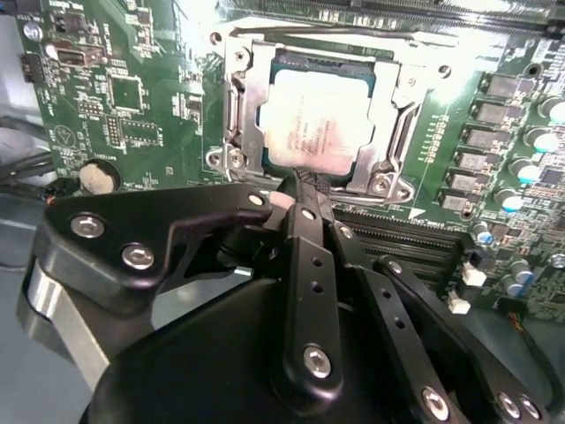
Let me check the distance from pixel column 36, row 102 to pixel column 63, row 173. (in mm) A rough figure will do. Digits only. 42
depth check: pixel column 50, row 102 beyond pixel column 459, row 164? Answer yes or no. Yes
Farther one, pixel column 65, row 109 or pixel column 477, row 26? pixel column 65, row 109
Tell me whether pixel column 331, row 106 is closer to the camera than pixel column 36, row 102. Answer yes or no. Yes
